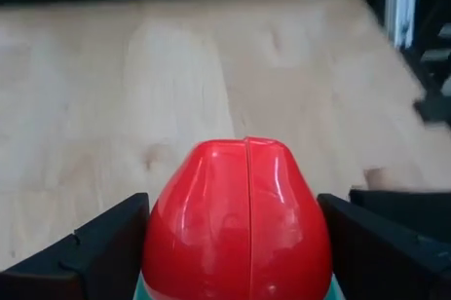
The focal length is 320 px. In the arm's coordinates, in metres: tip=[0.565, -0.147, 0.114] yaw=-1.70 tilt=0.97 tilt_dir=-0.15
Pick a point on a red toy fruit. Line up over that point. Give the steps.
Red toy fruit: at (238, 269)
Going straight down, the gripper lands at: (238, 210)
Error right in the picture ≈ -0.003 m
Error up in the picture ≈ -0.026 m
Picture right, in the arm's axes = (cos(yaw), sin(yaw)) = (cos(-1.70), sin(-1.70)) = (-0.129, -0.992)
Picture up, in the arm's axes = (-sin(yaw), cos(yaw)) = (0.992, -0.129)
Move = error right · picture right + error up · picture up = -0.003 · (-0.129, -0.992) + (-0.026) · (0.992, -0.129) = (-0.025, 0.006) m
New position = tip + move = (0.565, -0.147) + (-0.025, 0.006) = (0.540, -0.141) m
Distance to move = √((-0.025)² + 0.006²) = 0.026 m
Lined up already (within 0.02 m)? 0.026 ≥ 0.02, so no
